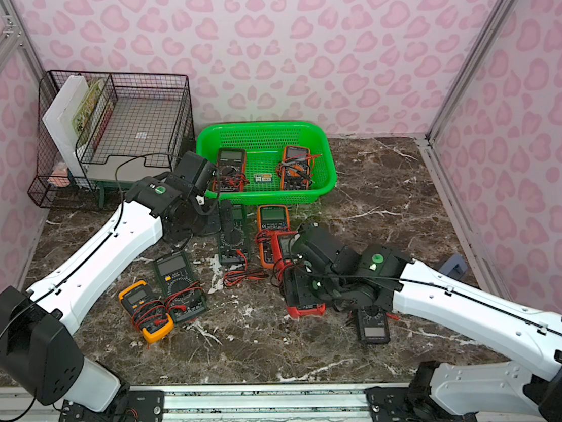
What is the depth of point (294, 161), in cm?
109.3
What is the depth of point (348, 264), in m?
0.587
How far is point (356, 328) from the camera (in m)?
0.830
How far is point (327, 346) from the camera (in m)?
0.830
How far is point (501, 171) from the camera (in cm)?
97.6
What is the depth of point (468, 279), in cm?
92.3
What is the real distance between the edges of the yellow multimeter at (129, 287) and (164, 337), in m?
0.146
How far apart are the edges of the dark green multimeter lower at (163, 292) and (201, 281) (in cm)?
9.2
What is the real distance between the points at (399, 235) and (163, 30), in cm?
82.1
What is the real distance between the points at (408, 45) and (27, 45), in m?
1.008
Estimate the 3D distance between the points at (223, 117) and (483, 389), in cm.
91.1
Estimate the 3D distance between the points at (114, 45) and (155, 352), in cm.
77.2
